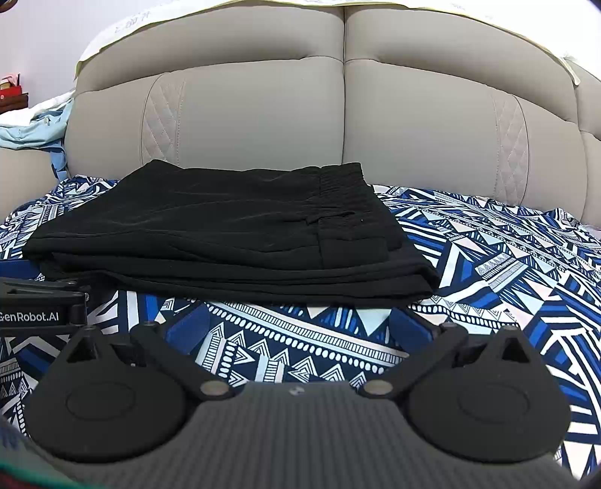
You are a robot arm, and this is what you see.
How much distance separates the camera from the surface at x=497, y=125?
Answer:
375 mm.
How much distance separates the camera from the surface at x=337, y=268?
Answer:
165 mm.
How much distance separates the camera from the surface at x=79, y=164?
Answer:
473 mm.
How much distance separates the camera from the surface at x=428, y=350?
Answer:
70 mm.
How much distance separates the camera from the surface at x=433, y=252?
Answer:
209 mm.
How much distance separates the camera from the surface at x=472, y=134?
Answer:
387 mm.
